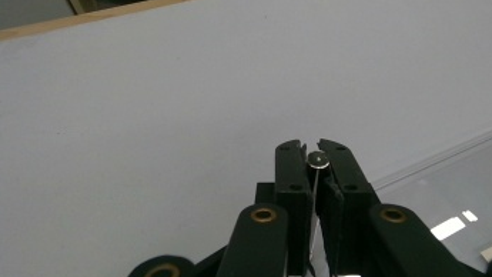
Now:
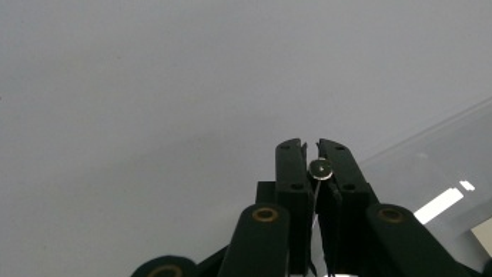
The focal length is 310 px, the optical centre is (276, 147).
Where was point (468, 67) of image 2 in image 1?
[463, 114]
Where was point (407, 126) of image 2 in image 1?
[404, 160]
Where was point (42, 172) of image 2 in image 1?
[78, 185]
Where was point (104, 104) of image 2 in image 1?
[139, 137]
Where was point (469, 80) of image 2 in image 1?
[466, 125]
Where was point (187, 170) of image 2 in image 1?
[197, 189]
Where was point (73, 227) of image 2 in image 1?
[92, 230]
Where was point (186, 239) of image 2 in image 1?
[186, 246]
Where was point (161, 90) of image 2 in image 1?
[186, 128]
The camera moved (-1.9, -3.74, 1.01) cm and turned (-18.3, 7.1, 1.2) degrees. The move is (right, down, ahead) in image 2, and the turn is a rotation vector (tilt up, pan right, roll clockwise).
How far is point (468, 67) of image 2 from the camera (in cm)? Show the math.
Same point in image 1: (463, 114)
Lens distortion: small
With the camera's turn undone = (463, 114) rotated by (18.3, -7.1, -1.2) degrees = (426, 9)
Disparity in y = 9 - 67 = -58 px
Pixels from centre = 9 - 147 = -138 px
Depth = (focal length * move down - pixels from centre * move ahead) / disparity = (310 * (-3.74) - (-138) * 1.01) / (-58) = (-1159.4 - (-139.38)) / (-58) = -1020.02 / (-58) = 17.6 cm
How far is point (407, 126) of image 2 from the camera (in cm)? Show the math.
Same point in image 1: (404, 160)
Lens distortion: small
With the camera's turn undone = (404, 160) rotated by (18.3, -7.1, -1.2) degrees = (364, 58)
Disparity in y = 58 - 126 = -68 px
Pixels from centre = 58 - 147 = -89 px
Depth = (focal length * move down - pixels from centre * move ahead) / disparity = (310 * (-3.74) - (-89) * 1.01) / (-68) = (-1159.4 - (-89.89)) / (-68) = -1069.51 / (-68) = 15.7 cm
